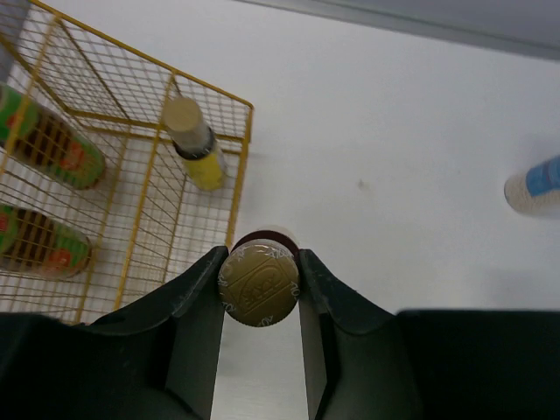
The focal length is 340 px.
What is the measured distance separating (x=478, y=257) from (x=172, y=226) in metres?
0.392

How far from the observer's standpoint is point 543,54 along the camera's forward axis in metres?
0.548

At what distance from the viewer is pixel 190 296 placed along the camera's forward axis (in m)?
0.090

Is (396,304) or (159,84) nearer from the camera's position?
(396,304)

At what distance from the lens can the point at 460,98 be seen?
0.500m

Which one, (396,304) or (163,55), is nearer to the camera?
(396,304)

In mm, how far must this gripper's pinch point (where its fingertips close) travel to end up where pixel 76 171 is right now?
269

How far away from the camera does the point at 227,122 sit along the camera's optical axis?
45.9 cm

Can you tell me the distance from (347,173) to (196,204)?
0.201 metres

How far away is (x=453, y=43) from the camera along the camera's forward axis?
20.65 inches

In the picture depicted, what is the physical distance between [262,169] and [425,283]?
0.252 meters

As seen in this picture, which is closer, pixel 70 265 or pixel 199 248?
pixel 70 265

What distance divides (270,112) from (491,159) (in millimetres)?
318

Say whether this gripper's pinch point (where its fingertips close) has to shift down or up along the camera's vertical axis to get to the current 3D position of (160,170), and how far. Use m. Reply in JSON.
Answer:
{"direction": "up", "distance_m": 0.074}

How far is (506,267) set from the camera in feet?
1.448

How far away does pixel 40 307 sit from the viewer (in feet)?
1.233

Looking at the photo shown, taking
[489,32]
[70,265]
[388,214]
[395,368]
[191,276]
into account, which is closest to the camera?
[395,368]

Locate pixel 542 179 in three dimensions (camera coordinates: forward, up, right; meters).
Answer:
(0.407, 0.043, 0.320)

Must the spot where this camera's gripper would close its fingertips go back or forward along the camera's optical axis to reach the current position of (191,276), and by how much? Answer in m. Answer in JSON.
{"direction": "back", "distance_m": 0.043}

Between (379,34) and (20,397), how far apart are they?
1.946 ft

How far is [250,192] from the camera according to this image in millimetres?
437

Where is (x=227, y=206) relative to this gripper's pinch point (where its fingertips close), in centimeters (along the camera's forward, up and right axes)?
(28.0, 2.7, -5.5)

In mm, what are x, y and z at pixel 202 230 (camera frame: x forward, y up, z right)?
(419, -19, -90)

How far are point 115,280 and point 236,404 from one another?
7.78 inches

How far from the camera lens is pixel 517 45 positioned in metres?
0.548

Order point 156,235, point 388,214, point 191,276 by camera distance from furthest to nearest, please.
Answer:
1. point 388,214
2. point 156,235
3. point 191,276

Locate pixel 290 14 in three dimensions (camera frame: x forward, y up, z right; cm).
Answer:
(51.0, 30.2, 2.2)
